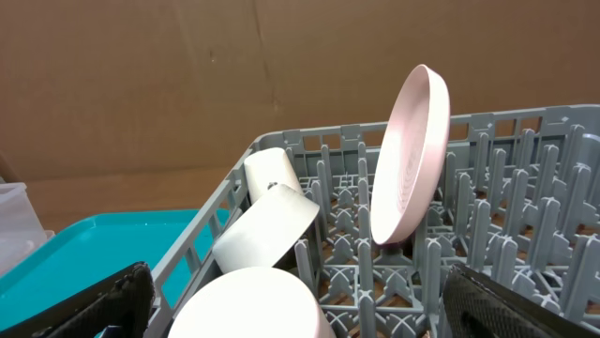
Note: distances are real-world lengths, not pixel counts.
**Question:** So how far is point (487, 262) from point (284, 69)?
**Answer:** 44.8 centimeters

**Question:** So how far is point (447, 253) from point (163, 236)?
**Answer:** 38.8 centimeters

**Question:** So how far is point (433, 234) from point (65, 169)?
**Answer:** 88.1 centimeters

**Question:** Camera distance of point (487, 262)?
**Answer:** 29.9 centimeters

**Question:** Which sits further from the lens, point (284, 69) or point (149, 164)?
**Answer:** Point (149, 164)

